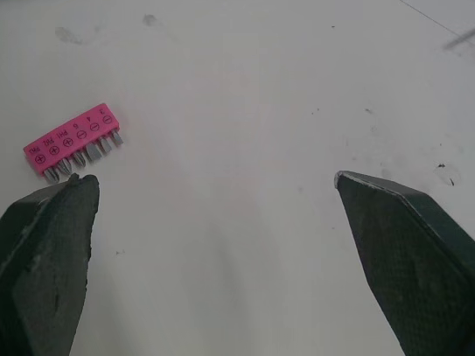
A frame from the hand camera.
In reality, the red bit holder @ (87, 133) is 2 centimetres wide.
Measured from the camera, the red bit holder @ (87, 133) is 17 centimetres away.
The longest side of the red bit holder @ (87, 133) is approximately 4 centimetres.
